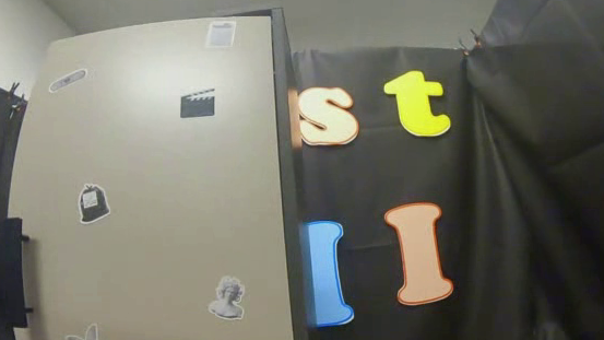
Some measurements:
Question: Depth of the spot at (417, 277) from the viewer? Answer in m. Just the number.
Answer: 0.856

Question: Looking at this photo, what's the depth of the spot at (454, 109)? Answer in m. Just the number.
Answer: 1.062

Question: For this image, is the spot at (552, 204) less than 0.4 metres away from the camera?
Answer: No.

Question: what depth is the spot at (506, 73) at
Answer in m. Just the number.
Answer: 0.854

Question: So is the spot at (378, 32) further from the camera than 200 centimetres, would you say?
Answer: No.

